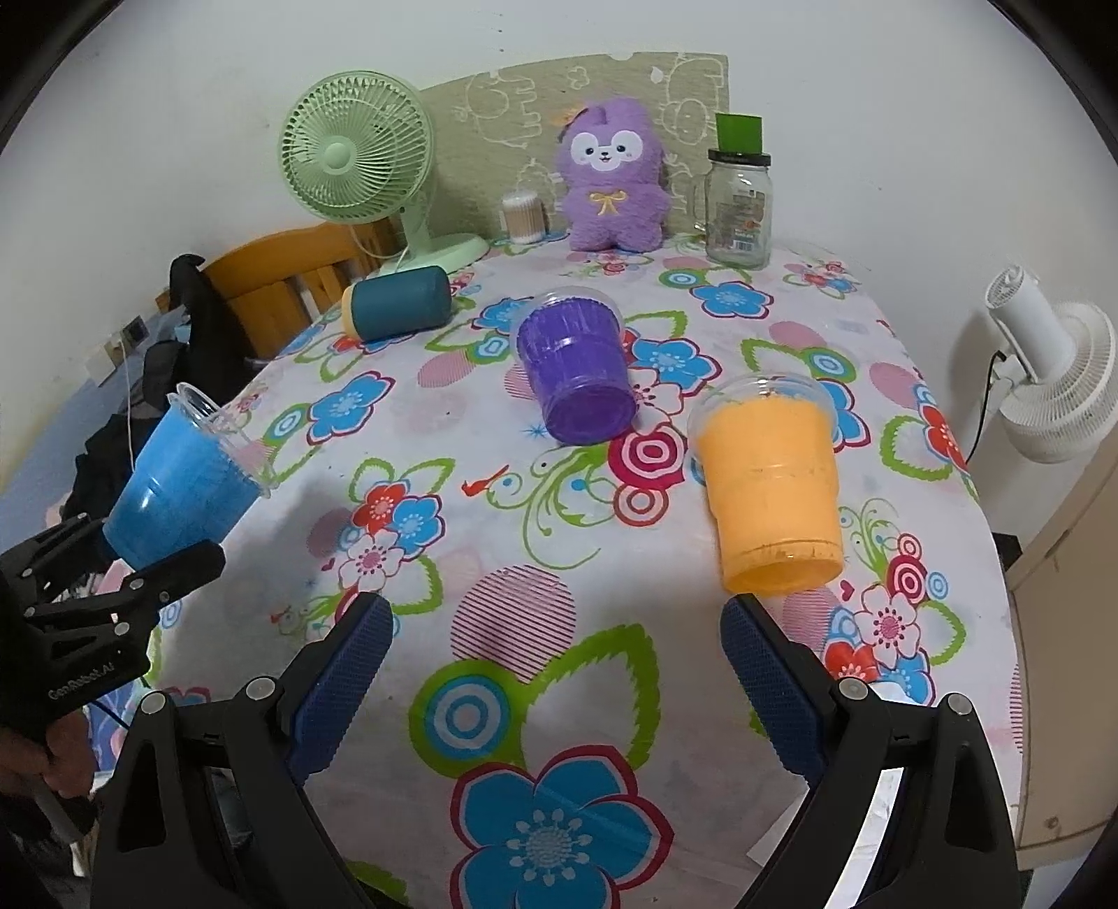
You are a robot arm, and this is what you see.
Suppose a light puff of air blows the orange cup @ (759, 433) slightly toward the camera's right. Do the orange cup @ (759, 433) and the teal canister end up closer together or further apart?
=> Further apart
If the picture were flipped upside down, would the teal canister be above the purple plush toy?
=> Yes
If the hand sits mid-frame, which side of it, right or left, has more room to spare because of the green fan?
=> Right
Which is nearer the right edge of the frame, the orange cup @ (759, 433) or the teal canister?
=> The orange cup
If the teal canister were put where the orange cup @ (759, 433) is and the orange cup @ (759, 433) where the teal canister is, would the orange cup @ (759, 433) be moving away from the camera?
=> Yes
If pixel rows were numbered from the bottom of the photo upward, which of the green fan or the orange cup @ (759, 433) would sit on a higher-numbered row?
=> The green fan
